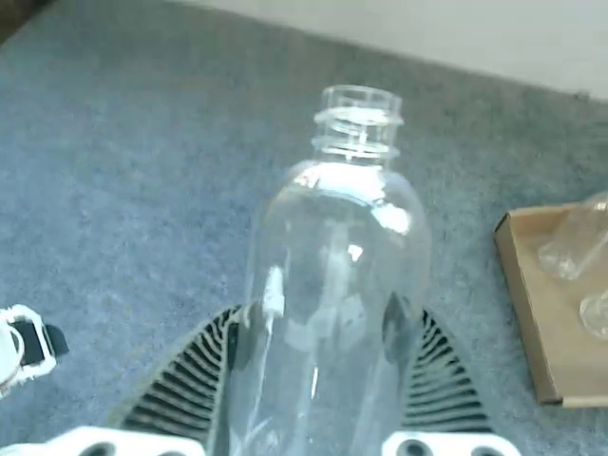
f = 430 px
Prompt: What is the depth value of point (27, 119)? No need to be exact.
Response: Somewhere near 521 mm.

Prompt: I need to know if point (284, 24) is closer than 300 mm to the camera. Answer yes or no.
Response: No.

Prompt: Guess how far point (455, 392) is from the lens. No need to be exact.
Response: That's 109 mm.

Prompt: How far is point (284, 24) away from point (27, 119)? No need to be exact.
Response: 337 mm

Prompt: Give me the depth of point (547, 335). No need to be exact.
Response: I'd say 339 mm.

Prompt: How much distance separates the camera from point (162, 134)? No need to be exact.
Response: I'd say 483 mm.

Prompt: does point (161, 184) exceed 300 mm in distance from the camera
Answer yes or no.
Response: Yes.

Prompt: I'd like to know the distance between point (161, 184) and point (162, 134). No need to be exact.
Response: Just about 69 mm.

